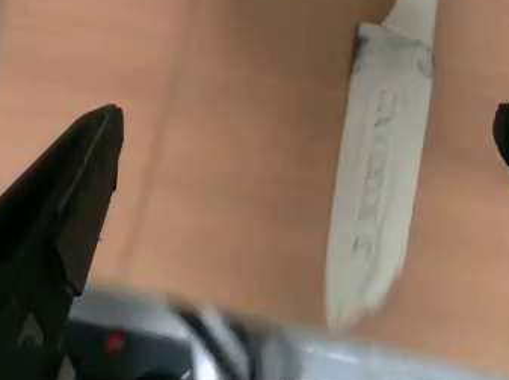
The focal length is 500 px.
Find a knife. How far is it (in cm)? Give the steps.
Location: (390, 86)
Edge pixels: (349, 87), (430, 99)
Apparent size = √((430 − 349)² + (99 − 87)²) = 82 px
Actual size ≈ 4.6 cm
Depth = focal length × actual size / apparent size = 500 × 4.6 / 82 = 28.0 cm
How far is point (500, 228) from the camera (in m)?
0.272
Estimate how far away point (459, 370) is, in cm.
26.6
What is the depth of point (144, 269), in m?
0.277
